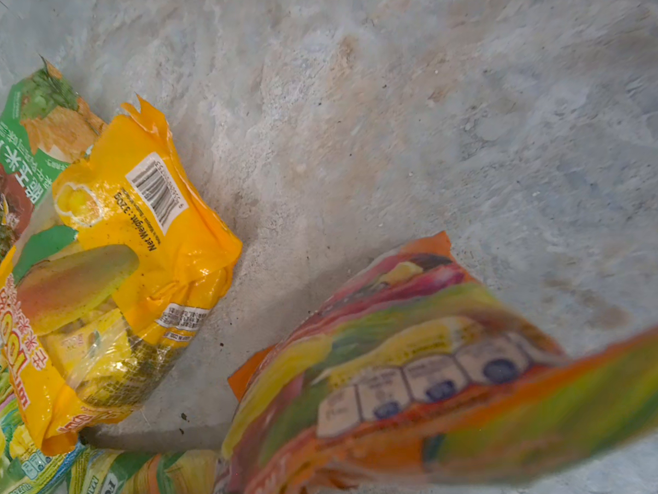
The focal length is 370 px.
Q1. I want to know how far the spot at (204, 341) is from the camera.
(A) 0.050 m
(B) 0.454 m
(C) 0.217 m
(D) 0.104 m
A1. (C) 0.217 m

Q2. Check whether the distance from the camera to the spot at (222, 155) is below 0.49 m.
(A) Yes
(B) No
A2. (A) Yes

Q3. Could you tell me how far apart the spot at (279, 153) and the spot at (213, 352) really are?
(A) 0.256 m
(B) 0.124 m
(C) 0.530 m
(D) 0.060 m
A3. (B) 0.124 m

Q4. What's the camera depth reading for the spot at (326, 19)?
(A) 0.469 m
(B) 0.138 m
(C) 0.864 m
(D) 0.255 m
A4. (D) 0.255 m

Q5. How far does the spot at (213, 352) lie from the point of view of this shot?
(A) 0.052 m
(B) 0.214 m
(C) 0.105 m
(D) 0.026 m
A5. (B) 0.214 m

Q6. Can you estimate how far the spot at (3, 390) is from the spot at (222, 155)?
(A) 0.221 m
(B) 0.144 m
A6. (A) 0.221 m

